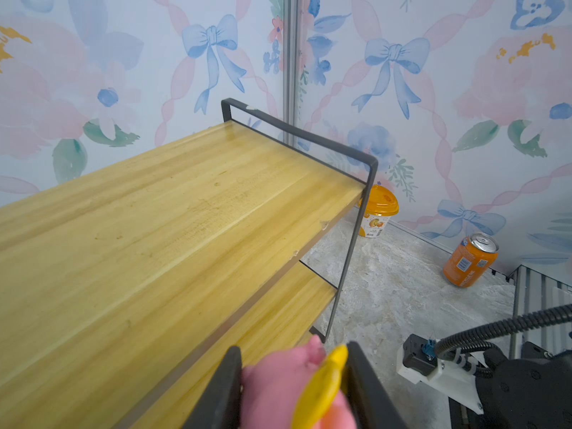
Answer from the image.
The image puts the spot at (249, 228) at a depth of 180mm.
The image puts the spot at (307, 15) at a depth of 634mm.
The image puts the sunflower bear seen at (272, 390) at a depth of 72mm.
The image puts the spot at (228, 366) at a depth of 80mm.
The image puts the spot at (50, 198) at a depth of 201mm.
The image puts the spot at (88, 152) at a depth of 433mm.
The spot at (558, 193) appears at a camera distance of 479mm.
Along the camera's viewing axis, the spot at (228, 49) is 567mm out.
